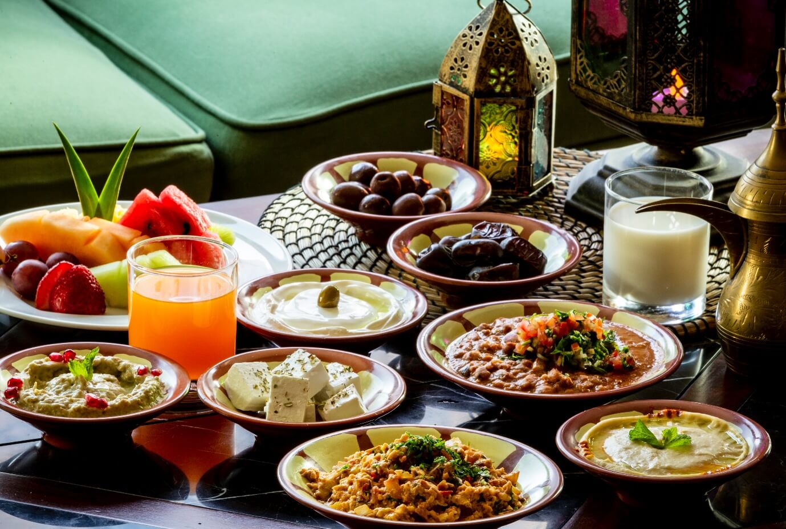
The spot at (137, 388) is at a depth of 1.01 m.
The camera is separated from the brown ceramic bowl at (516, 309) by 1.12 m.
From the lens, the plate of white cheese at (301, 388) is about 0.98 m away.
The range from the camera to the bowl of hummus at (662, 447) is 0.94 m.
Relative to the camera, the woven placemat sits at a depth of 1.41 m.
